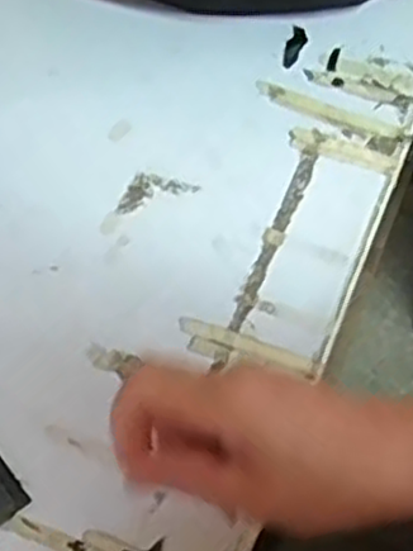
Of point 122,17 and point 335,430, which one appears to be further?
point 122,17

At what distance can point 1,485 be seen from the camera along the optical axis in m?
0.486

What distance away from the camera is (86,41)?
0.598m

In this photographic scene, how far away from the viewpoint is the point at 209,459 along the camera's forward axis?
0.363 metres

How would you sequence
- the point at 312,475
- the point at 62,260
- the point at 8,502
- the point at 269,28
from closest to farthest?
the point at 312,475
the point at 8,502
the point at 62,260
the point at 269,28

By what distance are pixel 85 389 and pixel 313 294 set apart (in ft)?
0.469

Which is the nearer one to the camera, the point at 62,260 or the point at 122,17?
the point at 62,260

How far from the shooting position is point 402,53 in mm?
582

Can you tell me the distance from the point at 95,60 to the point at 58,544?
0.309 meters

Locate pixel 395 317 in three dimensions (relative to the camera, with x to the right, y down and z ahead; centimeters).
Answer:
(27.5, 6.1, 130.0)

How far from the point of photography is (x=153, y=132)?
1.874ft

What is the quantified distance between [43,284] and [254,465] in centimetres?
22.3

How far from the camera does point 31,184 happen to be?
55.9cm

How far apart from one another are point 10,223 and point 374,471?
29.4cm

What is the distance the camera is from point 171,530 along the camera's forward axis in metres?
0.475

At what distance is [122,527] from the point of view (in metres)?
0.477

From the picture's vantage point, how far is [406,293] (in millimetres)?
1311

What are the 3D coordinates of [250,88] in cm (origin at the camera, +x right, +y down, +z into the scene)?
(2.8, -12.2, 58.0)

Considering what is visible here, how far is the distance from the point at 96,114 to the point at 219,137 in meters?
0.081

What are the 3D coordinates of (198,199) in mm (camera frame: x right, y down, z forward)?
(-5, -47, 552)

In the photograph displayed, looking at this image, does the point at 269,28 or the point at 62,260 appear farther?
the point at 269,28

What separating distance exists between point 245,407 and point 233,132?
0.834ft

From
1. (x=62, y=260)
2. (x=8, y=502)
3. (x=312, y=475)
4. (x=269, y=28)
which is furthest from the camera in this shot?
(x=269, y=28)
